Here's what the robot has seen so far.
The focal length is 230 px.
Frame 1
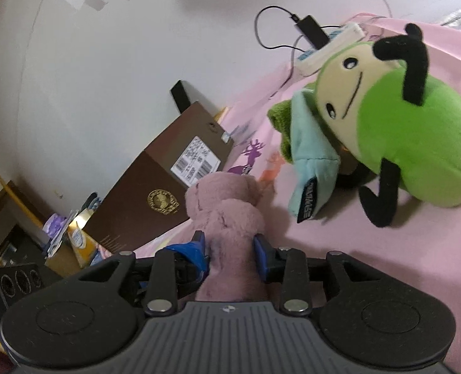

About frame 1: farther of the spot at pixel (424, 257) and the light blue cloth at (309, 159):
the light blue cloth at (309, 159)
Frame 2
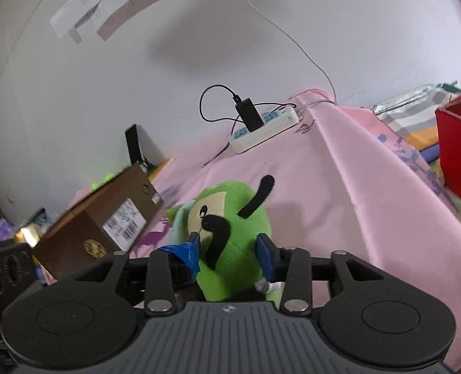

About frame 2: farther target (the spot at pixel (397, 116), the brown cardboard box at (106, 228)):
the spot at pixel (397, 116)
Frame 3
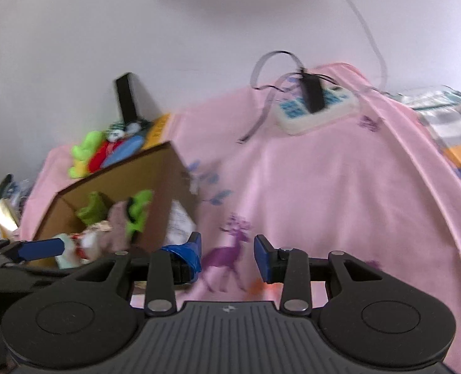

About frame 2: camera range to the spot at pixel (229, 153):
54.7 centimetres
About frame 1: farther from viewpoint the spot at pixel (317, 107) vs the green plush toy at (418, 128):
the spot at pixel (317, 107)
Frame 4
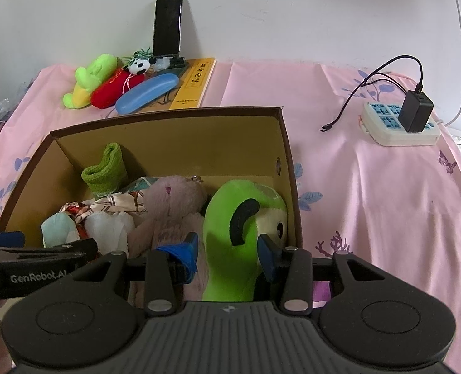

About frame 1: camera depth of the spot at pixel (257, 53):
65.8 centimetres
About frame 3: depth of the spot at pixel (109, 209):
44.9 centimetres
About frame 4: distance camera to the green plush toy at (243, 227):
16.0 centimetres
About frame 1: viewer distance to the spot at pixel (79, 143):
111.3 centimetres
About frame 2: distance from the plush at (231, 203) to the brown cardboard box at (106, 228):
26.8 centimetres
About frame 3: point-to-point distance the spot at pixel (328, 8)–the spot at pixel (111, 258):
72.8 centimetres
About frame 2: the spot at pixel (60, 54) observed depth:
70.3 centimetres
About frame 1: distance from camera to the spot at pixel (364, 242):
10.9 centimetres
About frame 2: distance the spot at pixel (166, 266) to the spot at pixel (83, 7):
69.8 centimetres
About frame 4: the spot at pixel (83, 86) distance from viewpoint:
44.4 centimetres
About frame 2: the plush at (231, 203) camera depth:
15.5 centimetres
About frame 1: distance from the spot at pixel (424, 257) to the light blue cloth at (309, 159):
8.3 centimetres
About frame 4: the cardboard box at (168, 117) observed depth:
24.2 centimetres
